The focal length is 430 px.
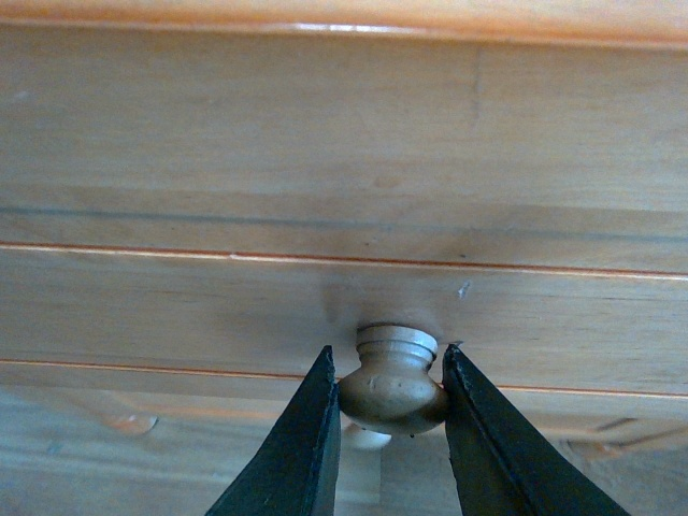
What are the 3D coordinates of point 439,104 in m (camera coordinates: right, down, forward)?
(0.012, -0.020, 0.054)

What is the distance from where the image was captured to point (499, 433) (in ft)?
0.232

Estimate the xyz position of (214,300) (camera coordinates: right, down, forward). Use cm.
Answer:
(-2.6, 0.8, 8.7)

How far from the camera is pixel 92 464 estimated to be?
37.9cm

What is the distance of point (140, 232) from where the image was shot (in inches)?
2.71

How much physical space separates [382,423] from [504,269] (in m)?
0.039

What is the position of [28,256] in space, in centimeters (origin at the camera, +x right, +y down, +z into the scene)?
(-5.6, -0.1, 7.5)

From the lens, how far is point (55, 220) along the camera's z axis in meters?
0.069

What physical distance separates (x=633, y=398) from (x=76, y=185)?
15.7 cm

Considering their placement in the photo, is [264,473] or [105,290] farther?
[105,290]

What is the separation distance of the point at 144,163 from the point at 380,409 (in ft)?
0.199

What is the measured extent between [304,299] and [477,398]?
0.038 metres

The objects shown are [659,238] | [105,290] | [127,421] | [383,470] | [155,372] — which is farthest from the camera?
[383,470]

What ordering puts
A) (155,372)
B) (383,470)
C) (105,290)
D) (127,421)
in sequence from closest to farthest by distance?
(105,290) < (155,372) < (127,421) < (383,470)

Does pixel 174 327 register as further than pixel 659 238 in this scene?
Yes

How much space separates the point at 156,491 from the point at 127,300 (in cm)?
35.9

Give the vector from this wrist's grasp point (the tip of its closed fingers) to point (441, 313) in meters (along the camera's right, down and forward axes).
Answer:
(0.012, -0.012, -0.012)

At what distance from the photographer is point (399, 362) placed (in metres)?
0.086

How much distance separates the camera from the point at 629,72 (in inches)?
1.94

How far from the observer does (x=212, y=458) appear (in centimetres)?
38.3

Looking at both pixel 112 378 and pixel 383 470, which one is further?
pixel 383 470

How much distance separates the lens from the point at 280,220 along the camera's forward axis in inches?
2.54

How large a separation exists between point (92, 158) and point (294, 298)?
0.139 feet

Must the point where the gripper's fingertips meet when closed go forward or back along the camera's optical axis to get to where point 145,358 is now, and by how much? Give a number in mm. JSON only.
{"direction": "forward", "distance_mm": 32}

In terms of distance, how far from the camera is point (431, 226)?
0.064m

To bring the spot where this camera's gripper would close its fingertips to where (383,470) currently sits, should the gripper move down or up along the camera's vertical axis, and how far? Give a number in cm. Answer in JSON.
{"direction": "down", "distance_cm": 16.3}

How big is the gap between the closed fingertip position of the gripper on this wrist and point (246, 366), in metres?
0.049
